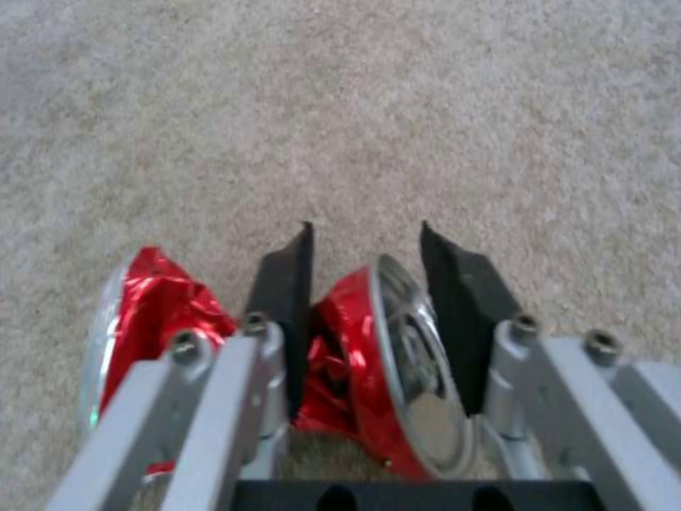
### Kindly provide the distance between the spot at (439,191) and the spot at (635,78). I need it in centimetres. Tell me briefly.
Taking depth into account, the spot at (439,191) and the spot at (635,78) are 12.9 cm apart.

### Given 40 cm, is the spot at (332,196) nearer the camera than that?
yes

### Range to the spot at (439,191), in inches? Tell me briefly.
The distance between the lens and the spot at (439,191) is 6.6 in.

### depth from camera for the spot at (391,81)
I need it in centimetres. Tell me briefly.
The estimated depth of the spot at (391,81) from the camera is 20.5 cm.

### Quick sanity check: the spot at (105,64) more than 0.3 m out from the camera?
no

